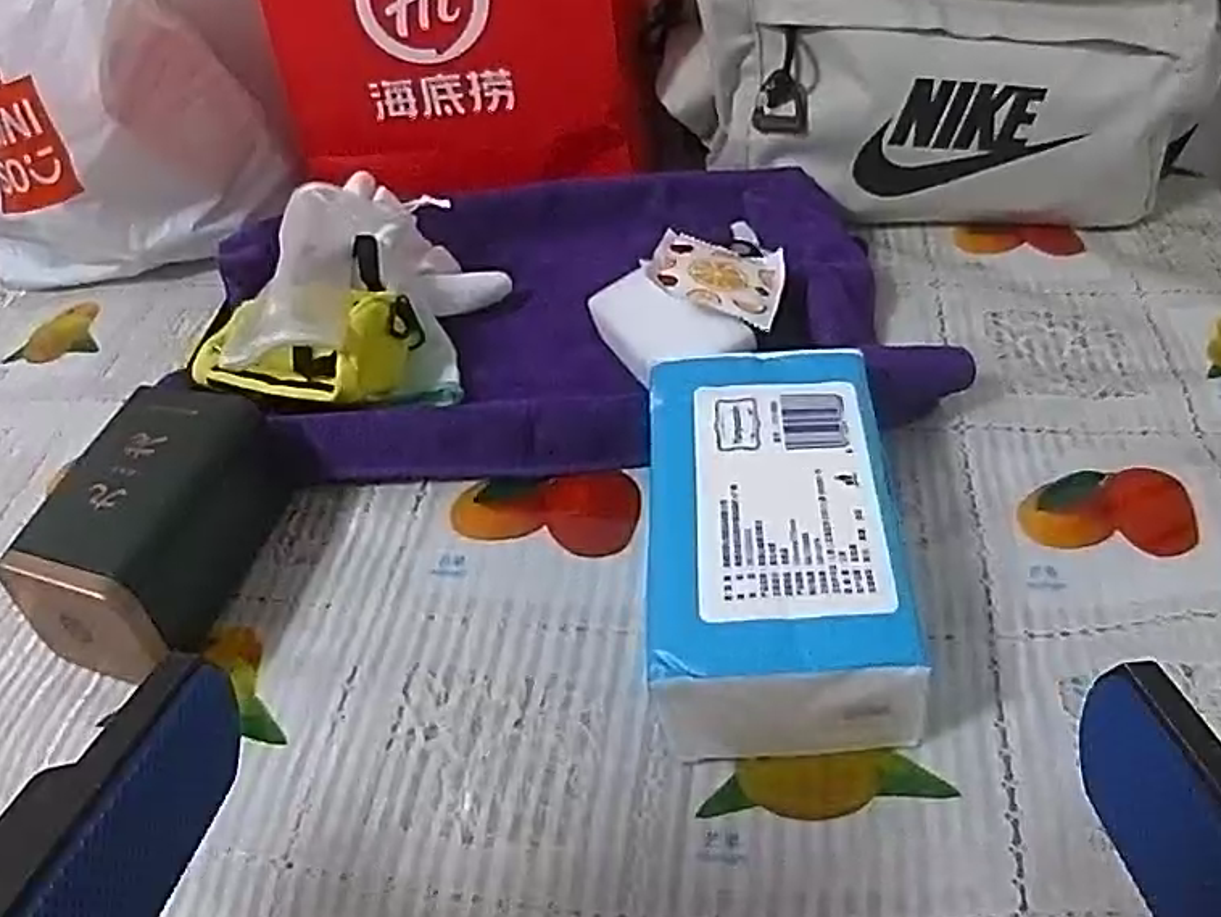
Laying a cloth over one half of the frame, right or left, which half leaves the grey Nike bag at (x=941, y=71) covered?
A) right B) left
A

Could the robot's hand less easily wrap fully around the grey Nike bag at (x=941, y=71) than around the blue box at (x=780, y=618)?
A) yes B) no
A

